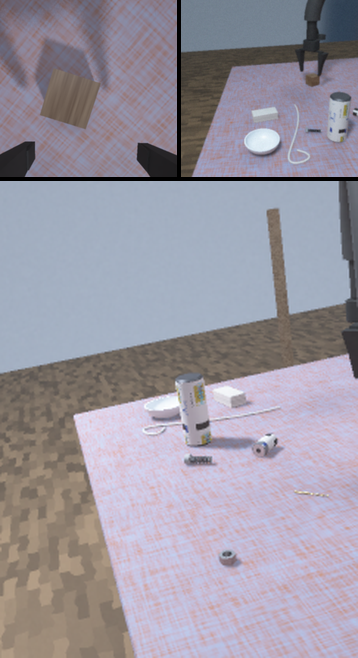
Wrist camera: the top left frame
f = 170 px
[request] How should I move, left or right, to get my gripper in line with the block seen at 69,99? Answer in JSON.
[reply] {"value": "left"}
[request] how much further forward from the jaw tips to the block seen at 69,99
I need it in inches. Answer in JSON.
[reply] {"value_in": 0.9}
